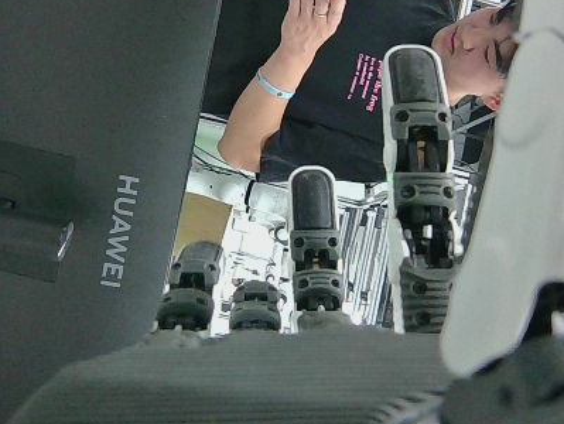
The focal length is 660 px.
[request] Estimate how far from the lens point 379,407 is. Answer in mm.
[reply] ~83 mm
[request] In this picture, how far from the camera is point 304,255? Answer in mm.
[reply] ~226 mm
[request] Who is nearer to the camera, point 245,166 or point 106,82?
[reply] point 106,82
[request] So is point 266,91 further from the camera than 2000 mm, would you say? Return a boolean.
[reply] false
[request] How far is point 106,82 located from point 266,91? Answer in mm.
[reply] ~527 mm
